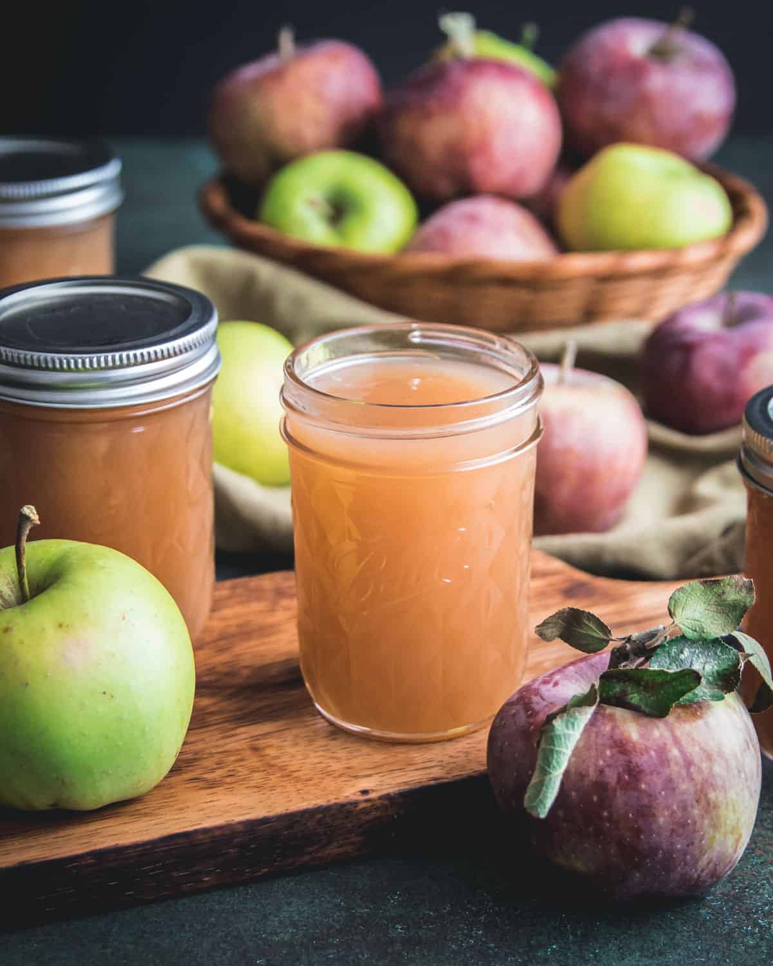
Seen from the camera, the green apple at (639, 201) lies at a depth of 31 in.
Relative to the camera, the open glass mason jar at (413, 523) sits at a depth of 21 in.
The Euclidean distance from the beige cloth napkin at (654, 516) to the wicker basket at (508, 281) measures 4 in.
The estimated depth of the wicker basket from the camera is 29 in.
Seen from the camera, the apple with leaves attached at (639, 748) lies at a depth of 19 in.
The range from the camera to the beige cloth napkin is 28 in.
